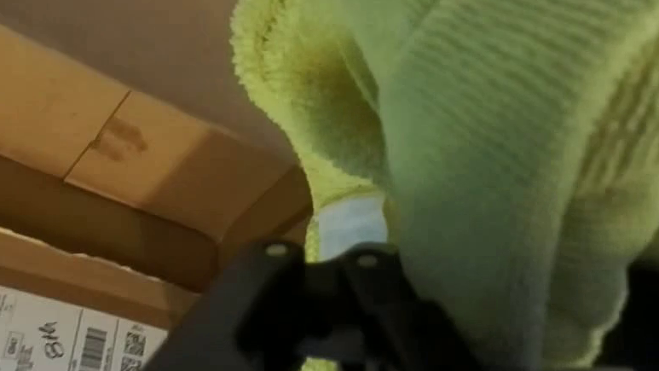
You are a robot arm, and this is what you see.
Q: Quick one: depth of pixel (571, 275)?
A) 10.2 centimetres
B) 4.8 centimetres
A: A)
